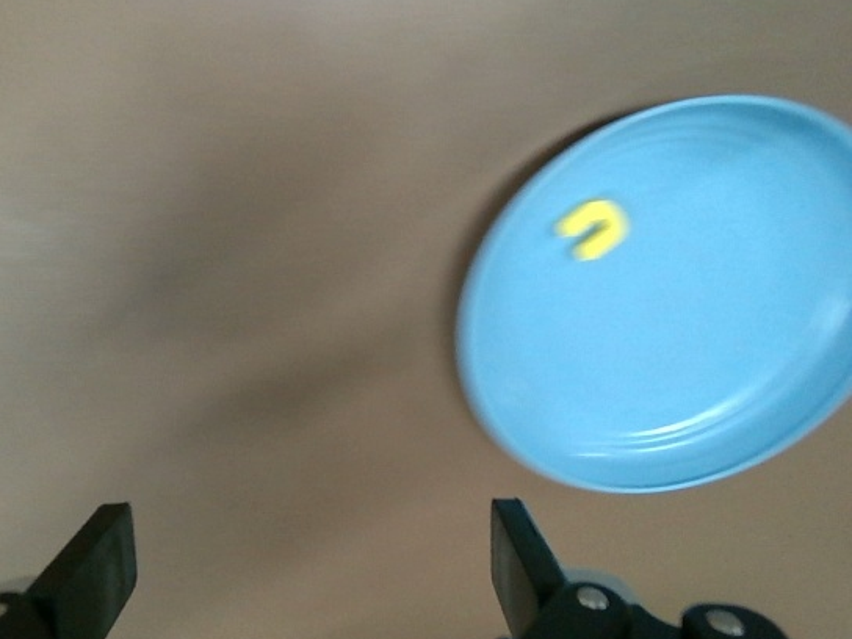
Would the small yellow letter at pixel (591, 227) remain out ahead of the end effector after it moves 24 cm forward? Yes or no?
no

If I wanted my jaws lined up with the small yellow letter at pixel (591, 227), how far would I slide sideways in centimetres?
11.8 right

From the wrist camera's point of view, how high or low is the small yellow letter at pixel (591, 227) relative to the gripper's aim in centimetres?
7.4 up

